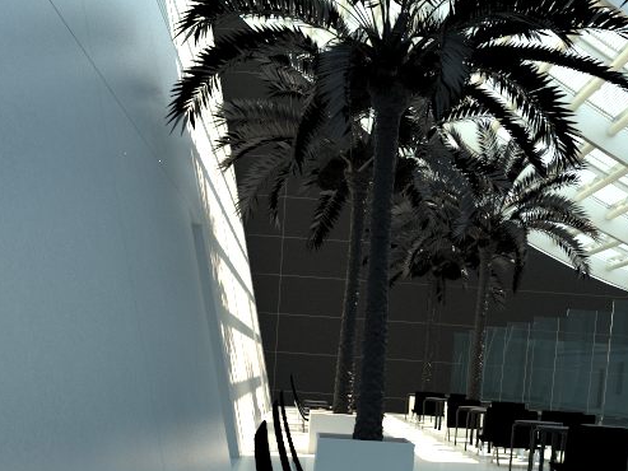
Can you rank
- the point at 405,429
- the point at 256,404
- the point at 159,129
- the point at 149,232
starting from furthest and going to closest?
the point at 405,429 > the point at 256,404 > the point at 159,129 > the point at 149,232

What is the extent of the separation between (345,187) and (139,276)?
10.7m

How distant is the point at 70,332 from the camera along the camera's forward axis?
16.7ft

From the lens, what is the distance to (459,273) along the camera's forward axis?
1306 inches

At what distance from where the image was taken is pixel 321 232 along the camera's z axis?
19609 millimetres

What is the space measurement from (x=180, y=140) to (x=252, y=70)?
23.2 metres

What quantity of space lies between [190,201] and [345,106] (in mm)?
4492

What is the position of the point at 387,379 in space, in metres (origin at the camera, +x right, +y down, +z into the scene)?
(2.42, 4.62, 36.28)

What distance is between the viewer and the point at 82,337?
5.36m

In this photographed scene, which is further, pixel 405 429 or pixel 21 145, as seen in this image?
pixel 405 429

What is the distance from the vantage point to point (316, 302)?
36532mm

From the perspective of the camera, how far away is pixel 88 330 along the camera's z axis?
5.57 m

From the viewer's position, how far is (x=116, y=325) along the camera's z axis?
6.50m

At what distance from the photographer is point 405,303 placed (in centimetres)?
3660

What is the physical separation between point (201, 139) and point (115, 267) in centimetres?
1307

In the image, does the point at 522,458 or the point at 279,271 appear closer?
the point at 522,458

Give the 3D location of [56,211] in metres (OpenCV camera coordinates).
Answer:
(-1.20, -0.10, 5.36)

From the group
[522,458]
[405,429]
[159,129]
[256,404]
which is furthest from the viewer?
[405,429]

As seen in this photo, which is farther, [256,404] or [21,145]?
[256,404]

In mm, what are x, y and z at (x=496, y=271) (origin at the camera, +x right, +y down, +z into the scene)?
(5883, 1176, 36732)

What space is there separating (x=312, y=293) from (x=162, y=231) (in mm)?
26486

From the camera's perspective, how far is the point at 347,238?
36.8 meters

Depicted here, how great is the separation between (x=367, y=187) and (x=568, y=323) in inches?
186
